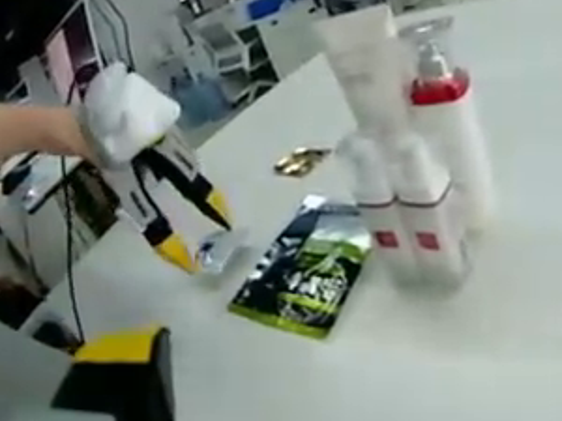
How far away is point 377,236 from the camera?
0.255 m

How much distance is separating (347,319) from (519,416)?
14.4cm

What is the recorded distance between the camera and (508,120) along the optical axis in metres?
0.377

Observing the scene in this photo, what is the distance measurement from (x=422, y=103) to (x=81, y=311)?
48.3 cm

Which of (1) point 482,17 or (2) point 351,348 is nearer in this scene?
(2) point 351,348

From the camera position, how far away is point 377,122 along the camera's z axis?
26.9 centimetres

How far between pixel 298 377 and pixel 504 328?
0.464 feet

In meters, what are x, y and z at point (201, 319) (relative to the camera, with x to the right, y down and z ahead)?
(-0.078, 0.102, 0.358)

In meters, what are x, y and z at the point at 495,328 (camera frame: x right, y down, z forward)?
(0.128, 0.079, 0.212)

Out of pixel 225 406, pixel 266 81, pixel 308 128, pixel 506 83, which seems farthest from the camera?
pixel 266 81

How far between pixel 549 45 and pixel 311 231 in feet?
1.608

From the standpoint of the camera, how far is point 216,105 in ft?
11.958

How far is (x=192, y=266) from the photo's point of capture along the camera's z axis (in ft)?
1.252

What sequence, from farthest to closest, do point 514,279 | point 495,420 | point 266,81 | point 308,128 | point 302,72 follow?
1. point 266,81
2. point 302,72
3. point 308,128
4. point 514,279
5. point 495,420

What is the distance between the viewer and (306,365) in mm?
265

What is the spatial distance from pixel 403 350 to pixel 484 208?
0.402 feet

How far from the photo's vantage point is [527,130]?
0.347m

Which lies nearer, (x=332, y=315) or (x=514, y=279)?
(x=514, y=279)

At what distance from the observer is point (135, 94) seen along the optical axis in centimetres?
29.9

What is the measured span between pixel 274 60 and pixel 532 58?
282.2 cm

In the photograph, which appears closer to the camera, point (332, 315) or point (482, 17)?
point (332, 315)

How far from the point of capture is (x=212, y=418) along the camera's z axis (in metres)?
0.261

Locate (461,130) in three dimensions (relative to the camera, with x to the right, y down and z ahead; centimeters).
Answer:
(11.6, -5.1, 23.1)
